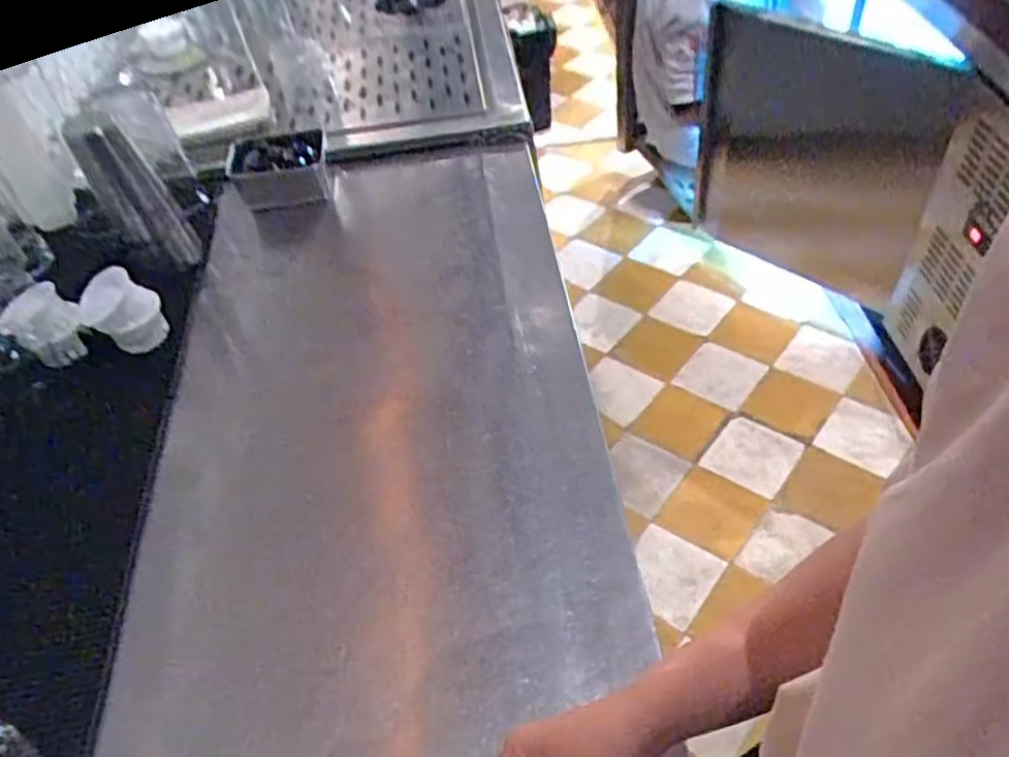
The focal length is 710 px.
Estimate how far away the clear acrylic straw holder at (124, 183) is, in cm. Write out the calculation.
Opposite edges: (76, 115), (186, 271)
Actual size ≈ 22.1 cm
Size in pixels = √((186 - 76)² + (271 - 115)²) = 191 px
Distance = focal length × actual size / size in pixels = 710 × 22.1 / 191 = 82.2 cm
